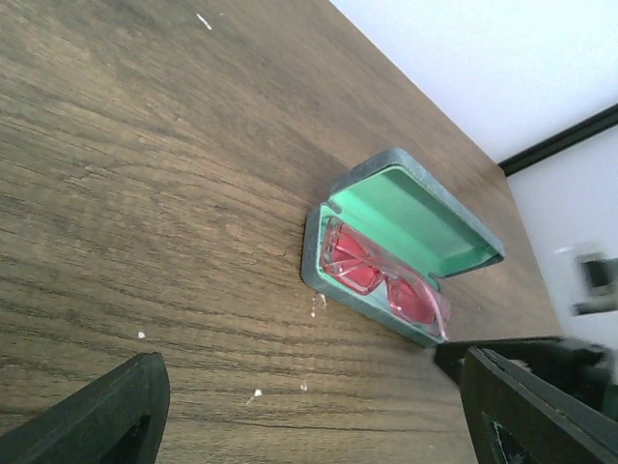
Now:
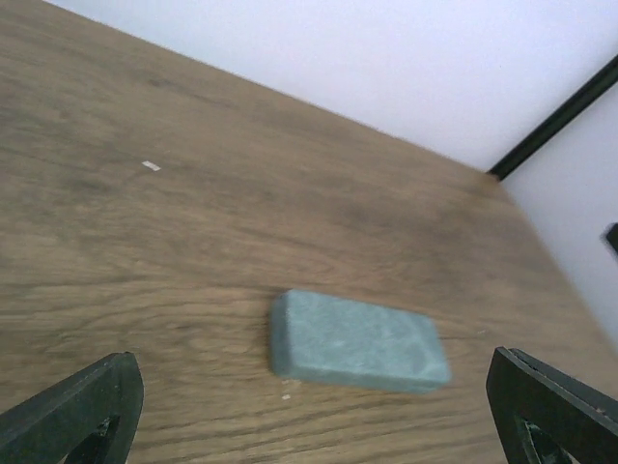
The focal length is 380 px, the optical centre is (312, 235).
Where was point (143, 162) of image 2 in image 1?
[197, 14]
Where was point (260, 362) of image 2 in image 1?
[292, 270]
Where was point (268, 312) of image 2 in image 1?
[305, 223]
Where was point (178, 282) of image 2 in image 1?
[219, 158]
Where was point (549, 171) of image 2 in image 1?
[555, 180]
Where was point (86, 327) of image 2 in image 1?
[116, 169]
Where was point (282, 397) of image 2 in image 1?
[310, 314]
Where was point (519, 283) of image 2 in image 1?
[511, 274]
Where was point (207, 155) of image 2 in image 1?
[261, 36]
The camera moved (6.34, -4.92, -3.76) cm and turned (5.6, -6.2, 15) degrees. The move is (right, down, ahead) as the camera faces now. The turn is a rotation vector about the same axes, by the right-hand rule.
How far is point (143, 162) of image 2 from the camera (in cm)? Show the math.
Match in image 1: (197, 14)
Lens distortion: small
Corrected for the turn = (197, 14) rotated by (-5.6, 6.2, -15) degrees = (200, 96)
Shift in y = 96 − 162 = -66 px
Pixels from centre = 96 − 235 = -139 px
Depth = (focal length × move down − pixels from centre × move ahead) ÷ shift = (380 × (-4.92) − (-139) × (-3.76)) ÷ (-66) = (-1869.6 − 522.64) ÷ (-66) = -2392.24 ÷ (-66) = 36.2 cm
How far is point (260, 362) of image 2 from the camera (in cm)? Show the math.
Match in image 1: (292, 270)
Lens distortion: small
Corrected for the turn = (292, 270) rotated by (-5.6, 6.2, -15) degrees = (348, 306)
Shift in x = 348 − 260 = 88 px
Pixels from centre = 348 − 312 = 36 px
Depth = (focal length × move right − pixels from centre × move ahead) ÷ shift = (380 × 6.34 − 36 × (-3.76)) ÷ 88 = (2409.2 − (-135.36)) ÷ 88 = 2544.56 ÷ 88 = 28.9 cm
